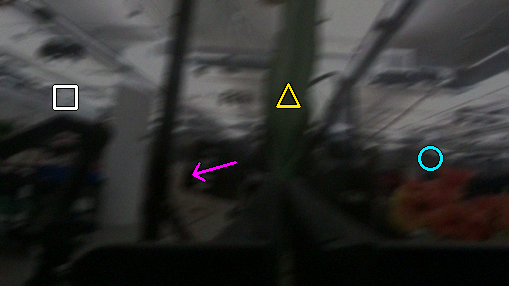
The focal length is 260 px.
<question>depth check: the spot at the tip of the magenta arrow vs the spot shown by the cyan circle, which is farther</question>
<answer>the spot shown by the cyan circle</answer>
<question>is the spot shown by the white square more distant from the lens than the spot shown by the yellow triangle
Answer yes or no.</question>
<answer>yes</answer>
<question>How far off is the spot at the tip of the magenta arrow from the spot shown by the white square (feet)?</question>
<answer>~20.0 ft</answer>
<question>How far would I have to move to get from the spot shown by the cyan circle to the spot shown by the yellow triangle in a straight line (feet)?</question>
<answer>~18.7 ft</answer>
